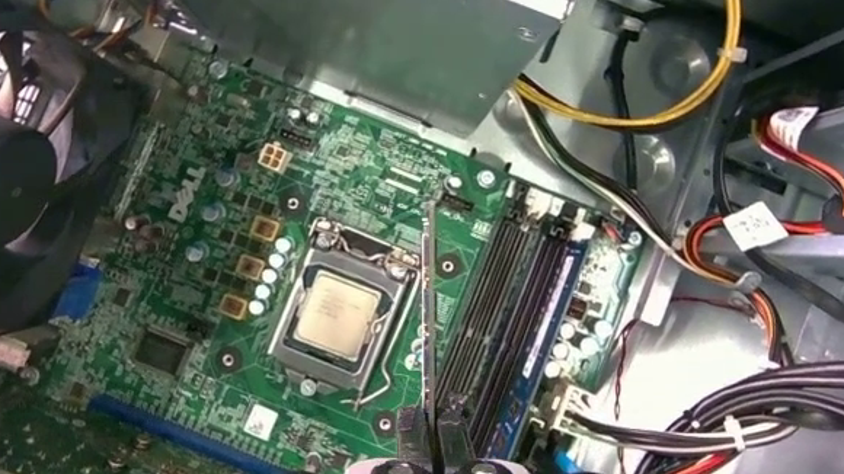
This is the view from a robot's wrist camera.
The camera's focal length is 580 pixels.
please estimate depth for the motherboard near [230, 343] That's 10.1 in.
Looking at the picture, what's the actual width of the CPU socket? Maybe 1.9 in.
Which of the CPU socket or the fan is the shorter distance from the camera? The fan is nearer.
